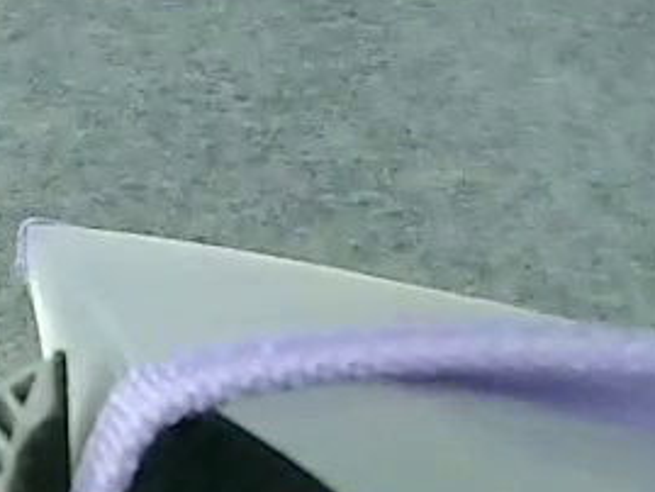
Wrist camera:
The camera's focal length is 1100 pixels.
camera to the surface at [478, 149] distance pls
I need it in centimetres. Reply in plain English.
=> From the viewpoint of this photo, the surface at [478, 149] is 43.0 cm away.
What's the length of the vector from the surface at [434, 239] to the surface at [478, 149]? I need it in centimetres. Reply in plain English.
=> The vector from the surface at [434, 239] to the surface at [478, 149] has a length of 5.5 cm.
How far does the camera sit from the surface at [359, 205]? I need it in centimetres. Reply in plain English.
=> The camera is separated from the surface at [359, 205] by 40.2 cm.
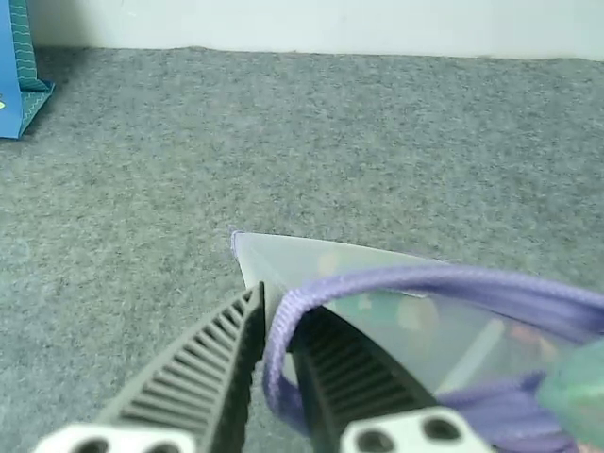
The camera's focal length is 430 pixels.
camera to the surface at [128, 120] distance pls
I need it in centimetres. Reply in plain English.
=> From the viewpoint of this photo, the surface at [128, 120] is 39.4 cm away.
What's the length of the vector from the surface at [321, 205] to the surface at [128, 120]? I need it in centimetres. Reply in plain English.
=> The vector from the surface at [321, 205] to the surface at [128, 120] has a length of 19.8 cm.
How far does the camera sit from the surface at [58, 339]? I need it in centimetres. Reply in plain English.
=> The camera is separated from the surface at [58, 339] by 27.3 cm.
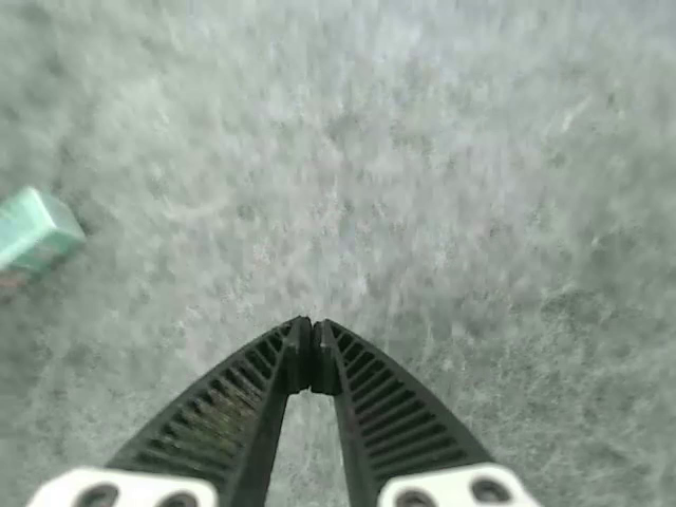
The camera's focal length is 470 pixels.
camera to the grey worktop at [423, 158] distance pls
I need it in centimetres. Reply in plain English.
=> From the viewpoint of this photo, the grey worktop at [423, 158] is 15.8 cm away.
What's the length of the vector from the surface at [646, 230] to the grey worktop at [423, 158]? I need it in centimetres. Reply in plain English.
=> The vector from the surface at [646, 230] to the grey worktop at [423, 158] has a length of 7.4 cm.
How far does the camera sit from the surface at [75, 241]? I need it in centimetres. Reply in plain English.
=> The camera is separated from the surface at [75, 241] by 15.8 cm.
